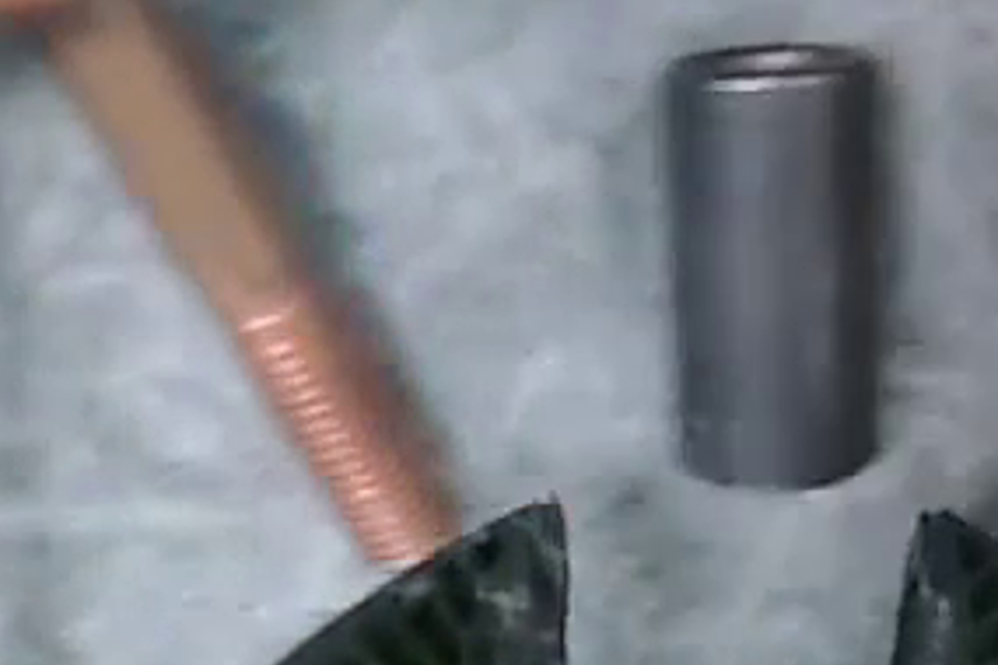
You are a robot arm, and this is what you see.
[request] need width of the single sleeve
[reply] 0.7 inches
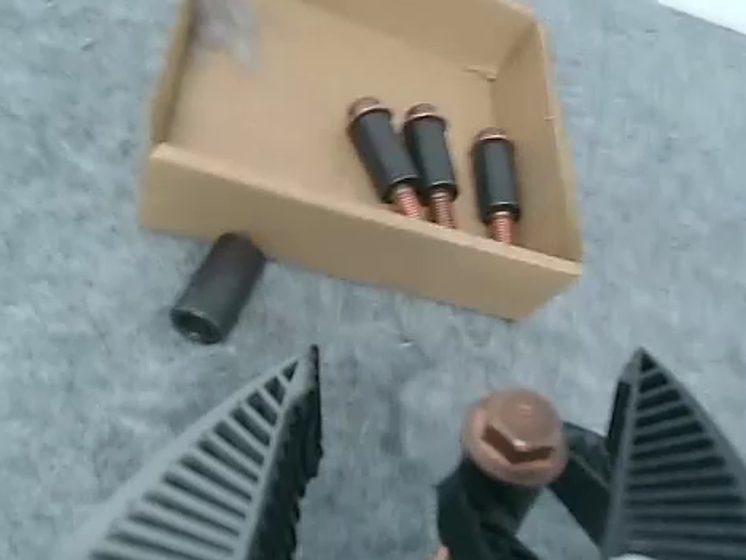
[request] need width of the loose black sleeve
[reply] 0.8 inches
